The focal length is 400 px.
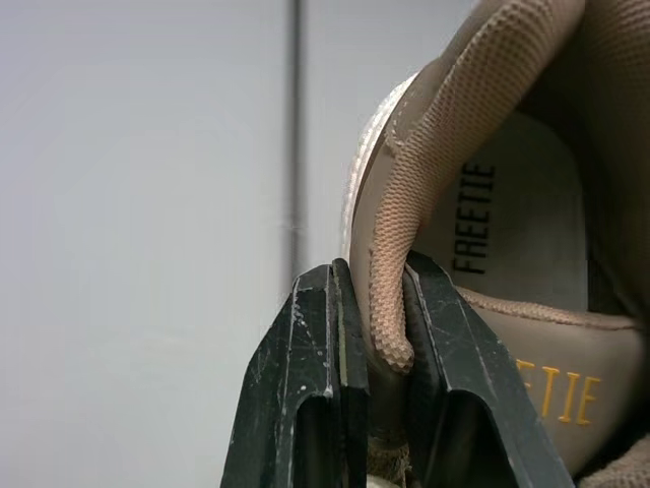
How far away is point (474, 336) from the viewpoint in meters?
0.065

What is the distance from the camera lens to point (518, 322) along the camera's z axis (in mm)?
90

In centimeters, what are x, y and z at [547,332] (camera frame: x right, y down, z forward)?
(5.0, 2.1, 9.0)

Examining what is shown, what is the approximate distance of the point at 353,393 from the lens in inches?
2.36

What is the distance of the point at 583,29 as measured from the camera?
0.072 m

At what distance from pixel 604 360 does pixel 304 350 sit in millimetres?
74

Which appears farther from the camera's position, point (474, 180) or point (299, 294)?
point (474, 180)

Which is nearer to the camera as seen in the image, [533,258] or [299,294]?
[299,294]

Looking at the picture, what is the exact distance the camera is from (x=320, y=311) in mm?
69

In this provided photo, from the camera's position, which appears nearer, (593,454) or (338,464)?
(338,464)

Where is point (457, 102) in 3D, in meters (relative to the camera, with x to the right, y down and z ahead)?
(0.021, -0.023, 0.067)

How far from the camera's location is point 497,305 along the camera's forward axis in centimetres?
9.0

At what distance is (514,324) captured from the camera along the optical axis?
8.9 centimetres

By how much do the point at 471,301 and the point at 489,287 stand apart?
0.022 meters

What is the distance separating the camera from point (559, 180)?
109mm

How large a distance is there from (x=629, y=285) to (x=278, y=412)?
9.9 cm

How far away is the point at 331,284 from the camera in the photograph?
0.076 m

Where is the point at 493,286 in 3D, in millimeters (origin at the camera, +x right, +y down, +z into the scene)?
(45, 12, 109)

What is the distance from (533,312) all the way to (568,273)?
0.028 metres
